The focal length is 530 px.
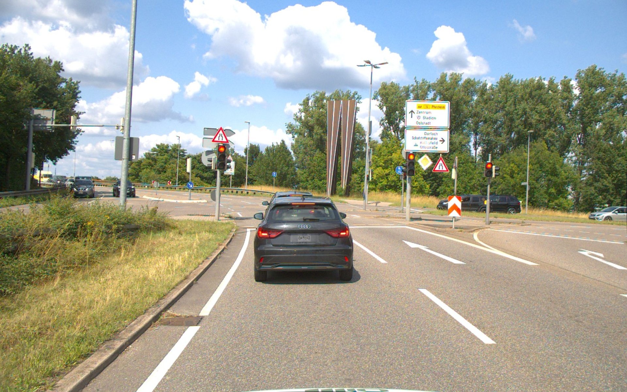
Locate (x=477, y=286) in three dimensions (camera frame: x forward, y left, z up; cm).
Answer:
(882, -265, -150)

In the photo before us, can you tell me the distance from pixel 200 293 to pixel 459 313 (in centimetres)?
383

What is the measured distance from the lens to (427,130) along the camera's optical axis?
1049 inches

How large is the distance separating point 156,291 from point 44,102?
144 ft

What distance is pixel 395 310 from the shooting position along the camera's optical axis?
22.3ft

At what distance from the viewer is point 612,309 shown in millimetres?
7202

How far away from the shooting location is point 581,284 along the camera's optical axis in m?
9.23

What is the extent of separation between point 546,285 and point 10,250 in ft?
26.8

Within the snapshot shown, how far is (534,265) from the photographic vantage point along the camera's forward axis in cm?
1146

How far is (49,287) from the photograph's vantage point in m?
6.61

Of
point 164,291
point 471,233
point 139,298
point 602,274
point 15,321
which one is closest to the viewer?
point 15,321

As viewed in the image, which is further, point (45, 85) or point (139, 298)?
point (45, 85)

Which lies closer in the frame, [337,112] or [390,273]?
[390,273]

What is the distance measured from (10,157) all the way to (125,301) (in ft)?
154

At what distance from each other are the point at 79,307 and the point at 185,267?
3.50 m

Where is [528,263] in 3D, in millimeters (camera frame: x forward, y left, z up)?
(11736, -4677, -1493)

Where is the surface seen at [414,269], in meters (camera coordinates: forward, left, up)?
(10.45, -1.91, -1.45)

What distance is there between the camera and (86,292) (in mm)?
6715

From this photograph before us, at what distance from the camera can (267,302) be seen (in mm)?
7535

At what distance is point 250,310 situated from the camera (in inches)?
335

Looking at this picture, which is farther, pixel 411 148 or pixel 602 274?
pixel 411 148

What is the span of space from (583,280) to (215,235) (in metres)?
9.93

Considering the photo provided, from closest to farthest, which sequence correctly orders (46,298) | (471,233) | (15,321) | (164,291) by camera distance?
1. (15,321)
2. (46,298)
3. (164,291)
4. (471,233)
